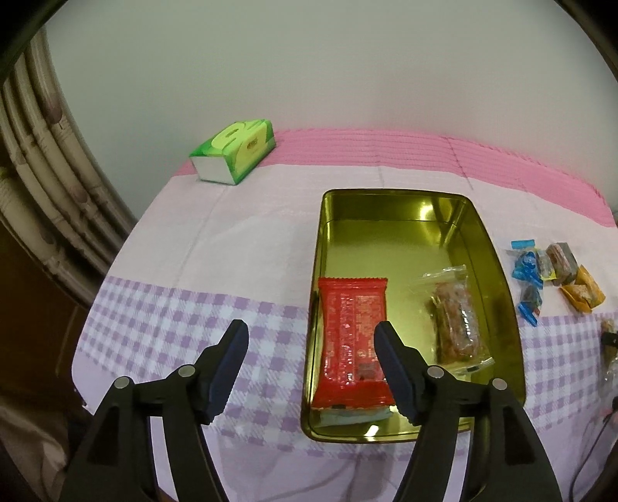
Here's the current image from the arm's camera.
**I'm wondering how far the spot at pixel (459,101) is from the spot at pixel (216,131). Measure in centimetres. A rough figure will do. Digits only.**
54

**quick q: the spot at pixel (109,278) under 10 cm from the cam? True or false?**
False.

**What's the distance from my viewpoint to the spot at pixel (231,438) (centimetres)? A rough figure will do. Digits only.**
15

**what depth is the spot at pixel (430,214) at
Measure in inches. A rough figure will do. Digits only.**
10

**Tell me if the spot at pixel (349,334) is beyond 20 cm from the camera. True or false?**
False.

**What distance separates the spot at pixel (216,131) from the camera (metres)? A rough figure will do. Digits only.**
0.48

